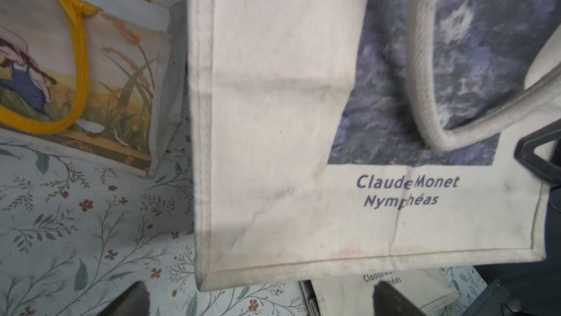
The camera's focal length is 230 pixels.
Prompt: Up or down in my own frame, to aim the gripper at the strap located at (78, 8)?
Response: To aim directly at the strap located at (78, 8), the end effector must shift, in its own frame, up.

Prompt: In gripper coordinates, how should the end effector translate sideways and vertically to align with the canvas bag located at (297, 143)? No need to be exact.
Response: Aligning the claw with the canvas bag located at (297, 143) in the gripper frame takes 2 centimetres to the right and 4 centimetres up.

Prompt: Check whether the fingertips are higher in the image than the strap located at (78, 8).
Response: No.

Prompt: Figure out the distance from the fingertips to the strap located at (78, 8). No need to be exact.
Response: Measured from the fingertips, the strap located at (78, 8) is 26 centimetres away.

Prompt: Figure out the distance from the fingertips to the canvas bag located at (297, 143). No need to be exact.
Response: Measured from the fingertips, the canvas bag located at (297, 143) is 8 centimetres away.

